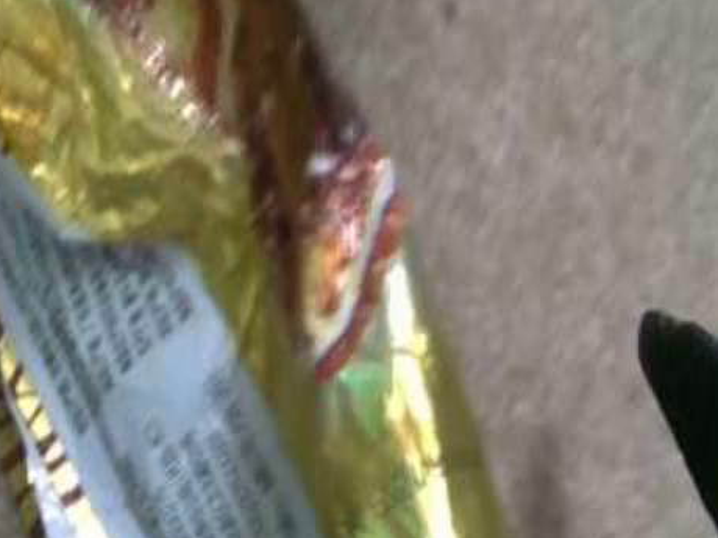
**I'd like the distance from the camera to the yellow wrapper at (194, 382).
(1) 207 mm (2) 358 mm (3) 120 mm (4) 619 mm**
3

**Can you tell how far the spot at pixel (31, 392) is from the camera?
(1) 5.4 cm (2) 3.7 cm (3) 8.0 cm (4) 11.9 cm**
4

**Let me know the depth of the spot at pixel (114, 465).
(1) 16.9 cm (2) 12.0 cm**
2

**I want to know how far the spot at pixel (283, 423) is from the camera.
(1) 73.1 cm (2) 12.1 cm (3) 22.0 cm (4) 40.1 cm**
2

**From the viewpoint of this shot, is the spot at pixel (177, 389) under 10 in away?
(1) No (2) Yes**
2

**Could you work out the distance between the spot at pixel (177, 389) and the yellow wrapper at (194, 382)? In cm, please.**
0.3 cm

